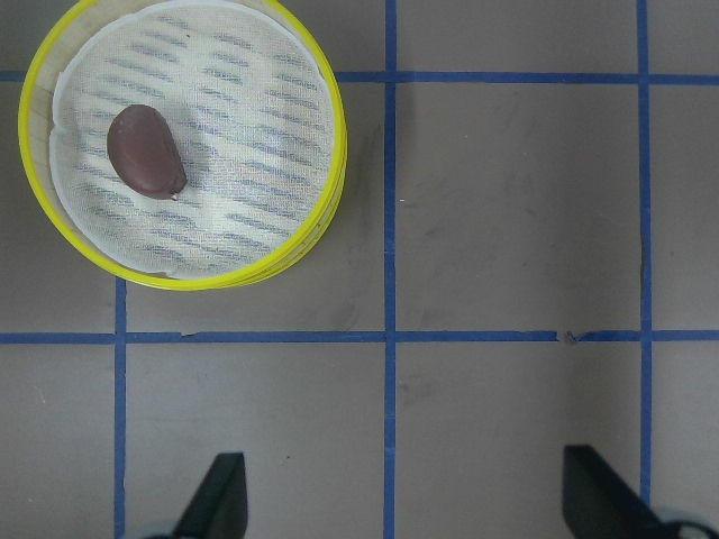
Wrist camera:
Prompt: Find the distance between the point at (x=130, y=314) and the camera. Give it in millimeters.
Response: 468 millimeters.

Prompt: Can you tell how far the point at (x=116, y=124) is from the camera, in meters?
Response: 0.354 meters.

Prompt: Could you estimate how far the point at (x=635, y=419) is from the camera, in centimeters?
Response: 48.0 centimeters.

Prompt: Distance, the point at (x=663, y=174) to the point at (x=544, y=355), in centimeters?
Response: 20.1 centimeters.

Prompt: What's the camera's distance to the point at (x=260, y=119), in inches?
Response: 15.1 inches.

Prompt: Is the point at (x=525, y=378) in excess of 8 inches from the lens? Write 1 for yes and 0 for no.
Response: 1

